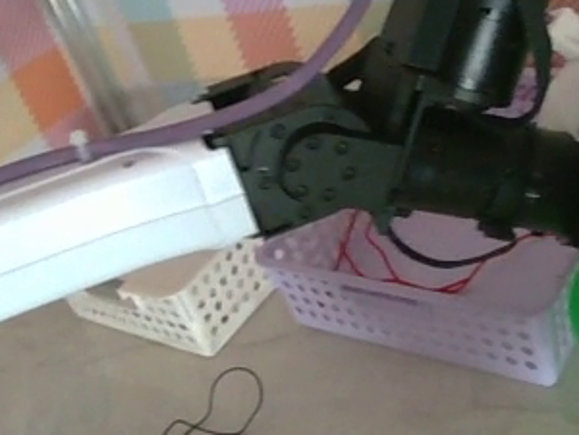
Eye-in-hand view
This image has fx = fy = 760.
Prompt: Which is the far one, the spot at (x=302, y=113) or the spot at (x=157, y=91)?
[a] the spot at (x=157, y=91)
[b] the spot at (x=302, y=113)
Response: [a] the spot at (x=157, y=91)

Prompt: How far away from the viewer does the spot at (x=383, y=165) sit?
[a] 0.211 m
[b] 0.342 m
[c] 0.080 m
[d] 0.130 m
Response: [b] 0.342 m

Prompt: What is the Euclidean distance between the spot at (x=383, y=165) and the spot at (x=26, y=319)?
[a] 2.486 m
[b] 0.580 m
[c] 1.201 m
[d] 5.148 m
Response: [b] 0.580 m

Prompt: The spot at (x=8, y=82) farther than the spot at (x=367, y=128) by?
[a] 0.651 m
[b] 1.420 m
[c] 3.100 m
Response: [a] 0.651 m

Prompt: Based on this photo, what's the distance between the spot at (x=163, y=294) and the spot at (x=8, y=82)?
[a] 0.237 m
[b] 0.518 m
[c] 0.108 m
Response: [b] 0.518 m

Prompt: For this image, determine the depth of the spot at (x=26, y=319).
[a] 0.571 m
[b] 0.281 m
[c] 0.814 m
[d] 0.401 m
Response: [c] 0.814 m

